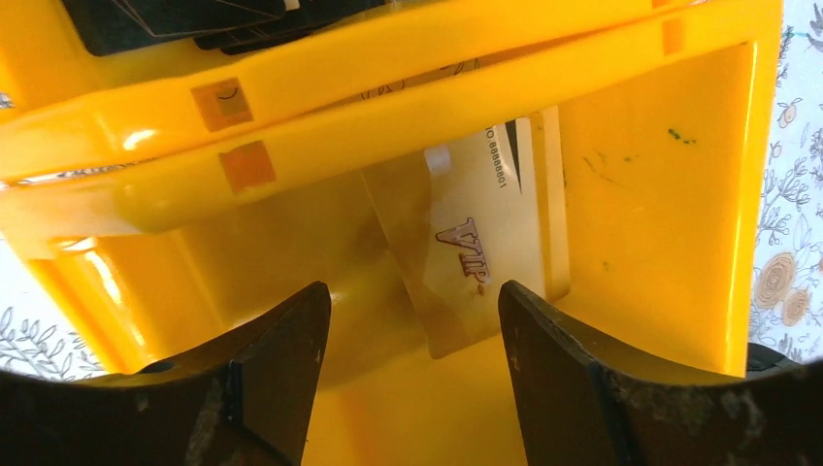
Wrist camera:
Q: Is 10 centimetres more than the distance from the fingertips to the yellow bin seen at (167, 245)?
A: yes
